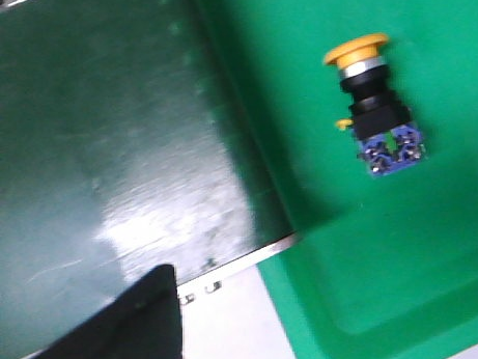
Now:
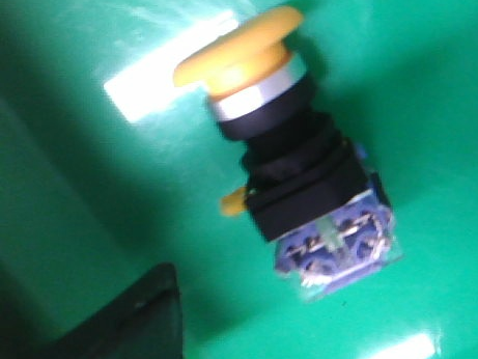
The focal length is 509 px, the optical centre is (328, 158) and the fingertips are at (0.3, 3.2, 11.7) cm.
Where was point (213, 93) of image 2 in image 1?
[341, 67]
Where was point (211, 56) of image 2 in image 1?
[346, 46]
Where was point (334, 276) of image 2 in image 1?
[390, 166]
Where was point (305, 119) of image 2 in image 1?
[381, 86]
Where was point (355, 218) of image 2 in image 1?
[404, 135]
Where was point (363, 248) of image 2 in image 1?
[406, 154]
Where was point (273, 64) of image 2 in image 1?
[371, 55]
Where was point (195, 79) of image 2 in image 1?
[335, 57]
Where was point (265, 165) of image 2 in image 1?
[361, 101]
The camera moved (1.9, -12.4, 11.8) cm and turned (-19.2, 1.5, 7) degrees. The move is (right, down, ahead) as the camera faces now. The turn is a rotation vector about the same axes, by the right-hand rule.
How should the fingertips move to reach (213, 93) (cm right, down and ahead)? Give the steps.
Match in image 1: (341, 67)
Lens distortion: small
Without the rotation = (341, 67) rotated by (19.2, -1.5, -7) degrees = (304, -128)
Parallax in y = -128 - 93 = -221 px
Pixels from centre = -128 - 158 = -286 px
Depth = (focal length · move down - pixels from centre · move ahead) / parallax = (509 · (-12.4) - (-286) · 11.8) / (-221) = (-6311.6 - (-3374.8)) / (-221) = -2936.8 / (-221) = 13.3 cm
Right of the camera = (x - centre x) · depth / focal length = (213 - 328) · 13.3 / 509 = -3.0 cm
Down from the camera = (y - centre y) · depth / focal length = (93 - 158) · 13.3 / 509 = -1.7 cm
Offset = (right, down, depth) - fingertips = (-3.0, -1.7, 13.3) - (0.3, 3.2, 11.7) = (-3.3, -4.9, 1.6) cm
If I closed now, would that point be between the fingertips? no
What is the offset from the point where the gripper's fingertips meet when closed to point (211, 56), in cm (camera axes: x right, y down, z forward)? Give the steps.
Match in image 1: (346, 46)
Lens distortion: small
Without the rotation = (346, 46) rotated by (19.2, -1.5, -7) degrees = (307, -156)
Parallax in y = -156 - 56 = -212 px
Pixels from centre = -156 - 158 = -314 px
Depth = (focal length · move down - pixels from centre · move ahead) / parallax = (509 · (-12.4) - (-314) · 11.8) / (-212) = (-6311.6 - (-3705.2)) / (-212) = -2606.4 / (-212) = 12.3 cm
Right of the camera = (x - centre x) · depth / focal length = (211 - 328) · 12.3 / 509 = -2.8 cm
Down from the camera = (y - centre y) · depth / focal length = (56 - 158) · 12.3 / 509 = -2.5 cm
Offset = (right, down, depth) - fingertips = (-2.8, -2.5, 12.3) - (0.3, 3.2, 11.7) = (-3.1, -5.7, 0.6) cm
If I closed now, would that point be between the fingertips? no
